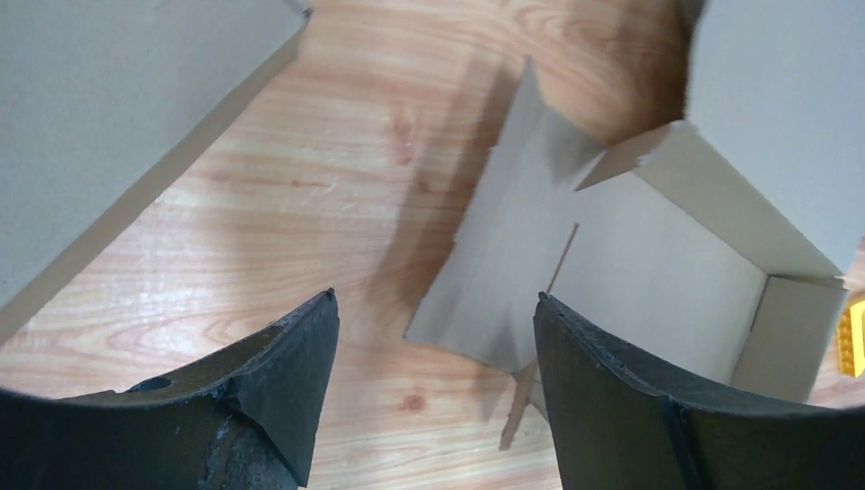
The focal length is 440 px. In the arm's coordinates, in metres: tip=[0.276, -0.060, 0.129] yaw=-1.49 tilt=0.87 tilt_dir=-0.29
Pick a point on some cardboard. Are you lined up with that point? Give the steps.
Cardboard: at (134, 77)
Spot straight below the gripper: (353, 259)
Error right in the image ≈ -0.095 m
Error up in the image ≈ 0.076 m
Image right, in the arm's axes = (cos(yaw), sin(yaw)) = (cos(-1.49), sin(-1.49)) = (0.081, -0.997)
Image up, in the arm's axes = (-sin(yaw), cos(yaw)) = (0.997, 0.081)
Move = error right * image right + error up * image up = -0.095 * (0.081, -0.997) + 0.076 * (0.997, 0.081) = (0.068, 0.101) m
Target = tip + move = (0.276, -0.060) + (0.068, 0.101) = (0.344, 0.041) m
Length of the move = sqrt(0.068^2 + 0.101^2) = 0.122 m
Lined up (within 0.02 m)? 0.122 >= 0.02, so no
